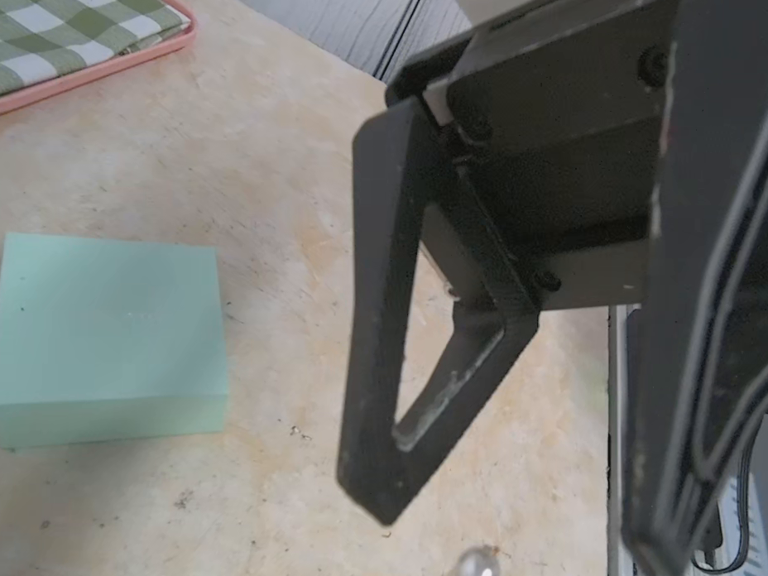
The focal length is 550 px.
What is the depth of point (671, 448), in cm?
6.8
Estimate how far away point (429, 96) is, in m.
0.119
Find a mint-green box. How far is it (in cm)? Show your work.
Pixel: (105, 361)
Edge pixels: (102, 440), (116, 241)
Apparent size = √((116 − 102)² + (440 − 241)²) = 199 px
Real size ≈ 9.5 cm
Distance from the camera = focal length × real size / apparent size = 550 × 9.5 / 199 = 26.3 cm
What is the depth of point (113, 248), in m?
0.283
